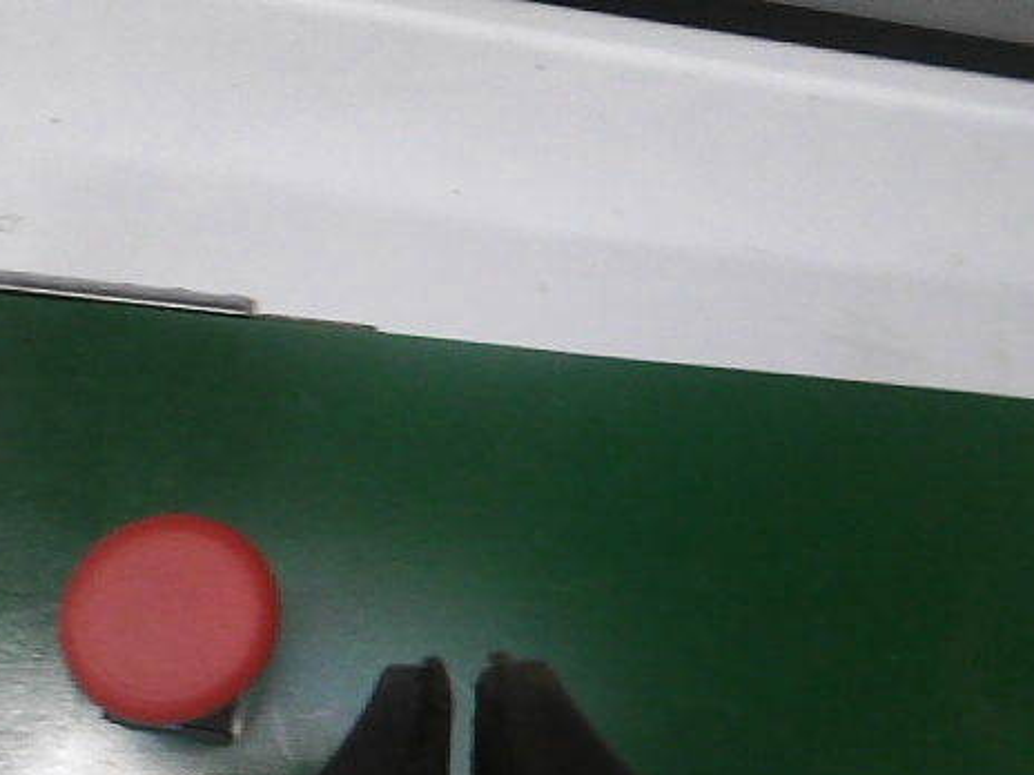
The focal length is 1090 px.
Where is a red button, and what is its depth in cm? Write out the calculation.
Position in the image: (168, 622)
Edge pixels: (61, 620), (277, 620)
Apparent size = 277 - 61 = 216 px
Physical size ~ 4.0 cm
Depth = focal length * physical size / apparent size = 1090 * 4.0 / 216 = 20.2 cm
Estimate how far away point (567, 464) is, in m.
0.30
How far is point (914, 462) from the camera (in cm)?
31.3
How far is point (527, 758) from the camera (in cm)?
9.4
